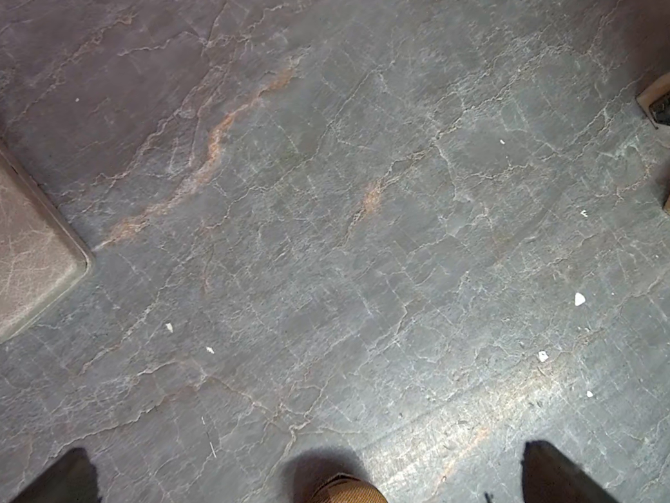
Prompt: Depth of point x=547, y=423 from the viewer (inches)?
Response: Around 12.8 inches

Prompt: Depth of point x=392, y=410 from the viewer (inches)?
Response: Around 11.9 inches

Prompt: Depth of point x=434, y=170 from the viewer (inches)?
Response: Around 12.3 inches

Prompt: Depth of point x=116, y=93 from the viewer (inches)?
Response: Around 10.6 inches

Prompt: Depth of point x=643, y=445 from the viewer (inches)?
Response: Around 13.4 inches

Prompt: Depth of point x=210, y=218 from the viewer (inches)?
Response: Around 11.1 inches

